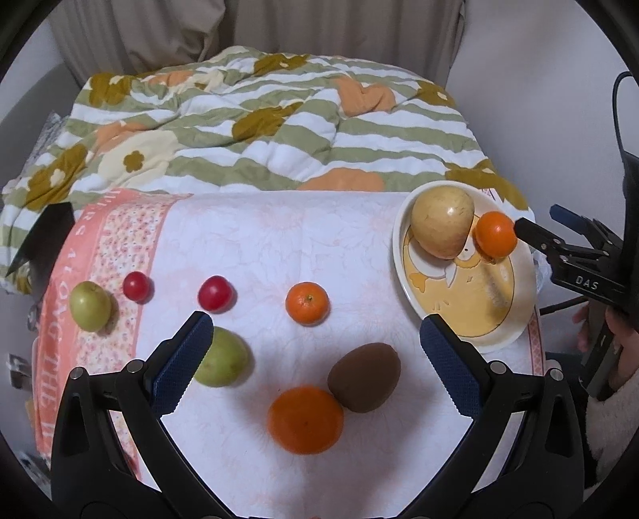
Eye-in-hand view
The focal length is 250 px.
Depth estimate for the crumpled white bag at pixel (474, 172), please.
I can't tell, because I don't see any crumpled white bag.
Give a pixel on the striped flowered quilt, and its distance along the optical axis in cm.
(280, 131), 52.1 centimeters
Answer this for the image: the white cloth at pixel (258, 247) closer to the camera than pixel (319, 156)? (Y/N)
Y.
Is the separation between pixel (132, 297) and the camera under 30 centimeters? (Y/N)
Y.
